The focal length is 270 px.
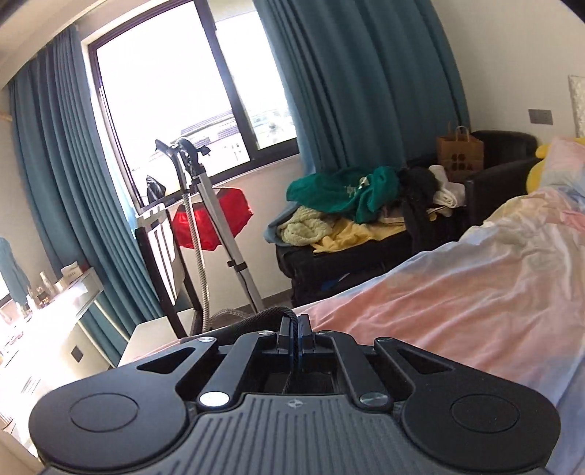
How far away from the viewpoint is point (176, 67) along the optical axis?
1374mm

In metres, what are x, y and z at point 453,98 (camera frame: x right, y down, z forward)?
(1.141, -1.115, 1.472)

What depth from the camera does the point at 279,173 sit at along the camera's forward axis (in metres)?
1.617

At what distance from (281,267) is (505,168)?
1180 millimetres

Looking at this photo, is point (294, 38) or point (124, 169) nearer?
point (294, 38)

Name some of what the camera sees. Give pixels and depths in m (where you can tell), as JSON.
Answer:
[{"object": "garment steamer stand", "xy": [221, 226], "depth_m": 1.023}, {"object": "white dresser", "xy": [48, 318]}]

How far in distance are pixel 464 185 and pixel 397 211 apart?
1.187ft

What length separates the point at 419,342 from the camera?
387mm

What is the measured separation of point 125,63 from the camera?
1289 millimetres

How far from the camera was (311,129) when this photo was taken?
1420mm

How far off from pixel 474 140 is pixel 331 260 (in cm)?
115.1

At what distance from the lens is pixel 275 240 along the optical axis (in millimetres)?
1415

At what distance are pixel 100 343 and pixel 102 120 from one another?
5.291ft

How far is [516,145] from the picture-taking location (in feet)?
3.598

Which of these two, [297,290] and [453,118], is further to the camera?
[453,118]

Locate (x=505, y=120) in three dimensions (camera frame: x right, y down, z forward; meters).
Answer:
(1.377, -0.871, 1.213)

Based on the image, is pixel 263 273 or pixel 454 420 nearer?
pixel 454 420

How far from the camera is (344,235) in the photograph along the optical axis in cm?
125.5
